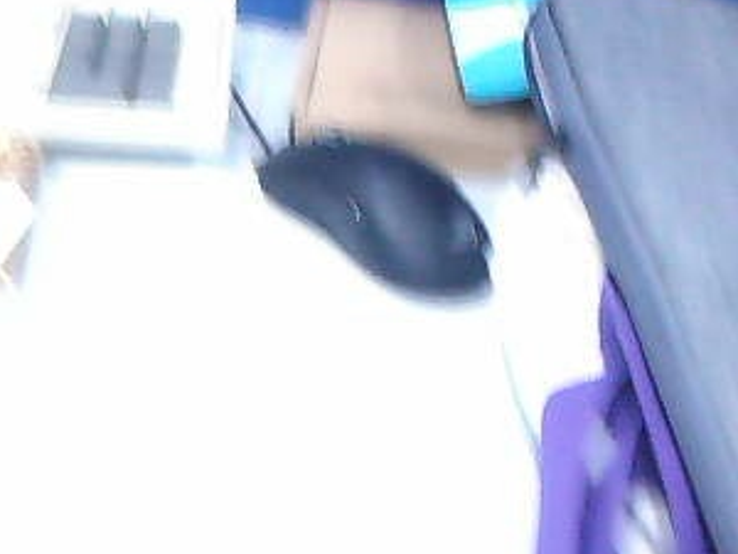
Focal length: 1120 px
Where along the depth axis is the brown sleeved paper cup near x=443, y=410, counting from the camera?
Brown sleeved paper cup not visible
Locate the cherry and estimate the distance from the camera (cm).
Cherry not found
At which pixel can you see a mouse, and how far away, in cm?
x=377, y=215, 47.2 cm
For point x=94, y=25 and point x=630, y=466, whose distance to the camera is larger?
Point x=94, y=25
